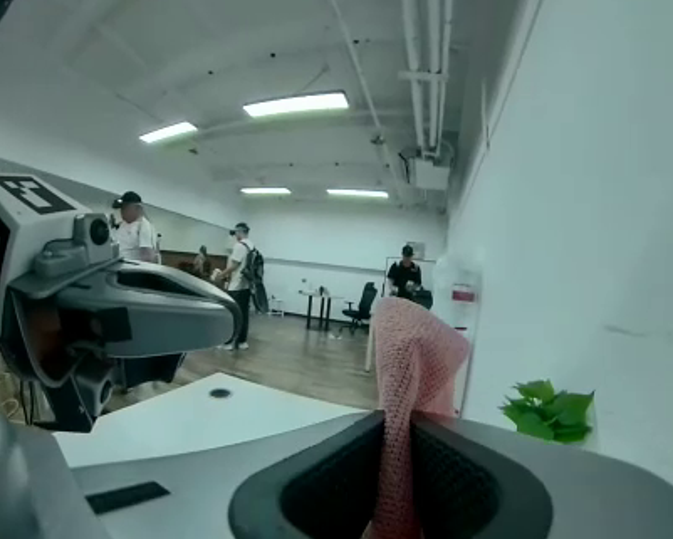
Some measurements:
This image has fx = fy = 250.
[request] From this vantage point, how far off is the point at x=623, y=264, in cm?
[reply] 23.6 centimeters.
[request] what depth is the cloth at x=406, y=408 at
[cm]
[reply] 9.3 centimeters.
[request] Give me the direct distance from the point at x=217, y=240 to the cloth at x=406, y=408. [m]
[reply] 6.454 meters.
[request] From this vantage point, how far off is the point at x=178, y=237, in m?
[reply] 5.337 meters.
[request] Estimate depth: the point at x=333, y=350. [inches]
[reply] 153.0 inches.
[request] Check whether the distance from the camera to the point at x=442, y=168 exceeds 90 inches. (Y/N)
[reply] Y.
